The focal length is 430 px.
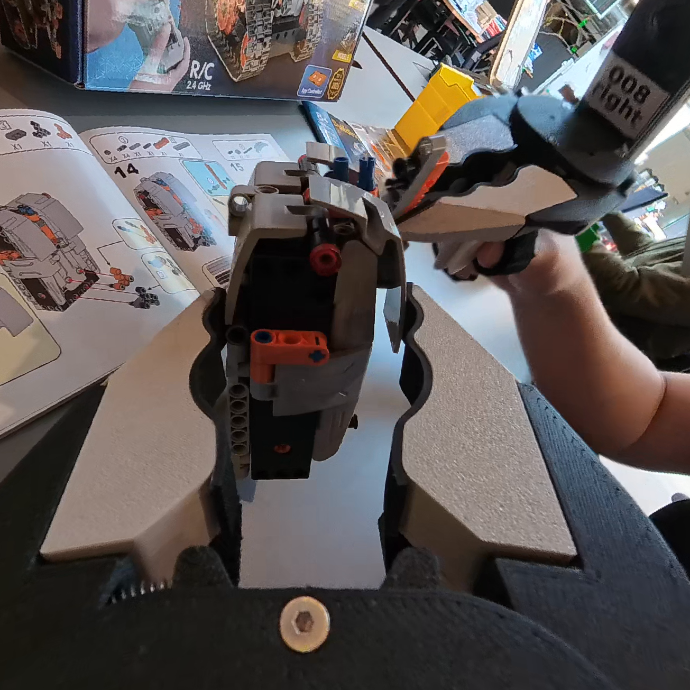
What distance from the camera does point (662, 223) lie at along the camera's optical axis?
3831 mm

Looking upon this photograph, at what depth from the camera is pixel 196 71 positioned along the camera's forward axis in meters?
0.261

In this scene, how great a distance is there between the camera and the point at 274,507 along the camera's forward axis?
0.644 ft

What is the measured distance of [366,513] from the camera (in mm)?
233

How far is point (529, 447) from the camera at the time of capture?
0.080 metres

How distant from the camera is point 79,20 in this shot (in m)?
0.185

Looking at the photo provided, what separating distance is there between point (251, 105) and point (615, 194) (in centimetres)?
29.7

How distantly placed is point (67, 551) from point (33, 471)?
0.019 m

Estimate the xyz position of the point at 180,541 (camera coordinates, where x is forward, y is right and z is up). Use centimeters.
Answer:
(6.8, -2.7, -3.1)

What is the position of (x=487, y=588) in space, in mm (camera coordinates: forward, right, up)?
(65, 20, -35)

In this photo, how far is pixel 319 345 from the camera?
12.4cm

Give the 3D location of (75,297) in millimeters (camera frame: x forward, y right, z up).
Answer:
(165, -110, 20)

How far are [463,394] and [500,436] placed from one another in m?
0.012

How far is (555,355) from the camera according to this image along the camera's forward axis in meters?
0.387

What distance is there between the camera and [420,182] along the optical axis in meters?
0.166
